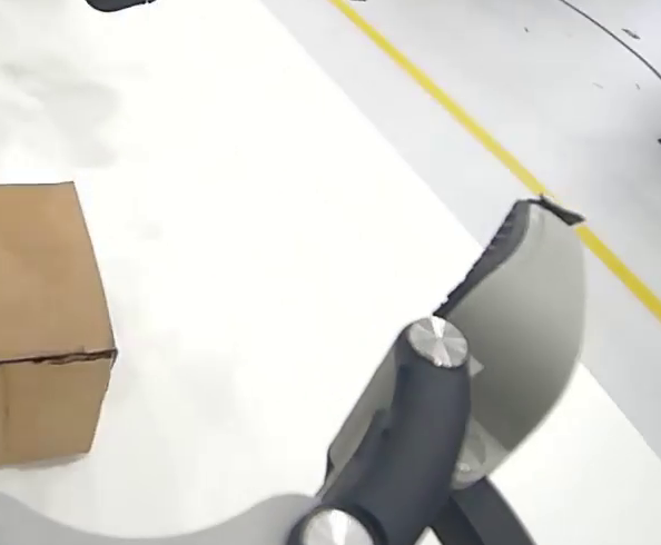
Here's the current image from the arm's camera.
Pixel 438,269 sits 40 cm from the camera.
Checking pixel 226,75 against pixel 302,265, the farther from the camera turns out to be pixel 226,75.
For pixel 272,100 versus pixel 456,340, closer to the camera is pixel 456,340.
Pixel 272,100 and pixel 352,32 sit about 215 cm from each other.
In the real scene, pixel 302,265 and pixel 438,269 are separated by 11 cm, point to point.
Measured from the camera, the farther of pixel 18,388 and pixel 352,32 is pixel 352,32.
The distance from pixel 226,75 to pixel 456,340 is 40 cm.
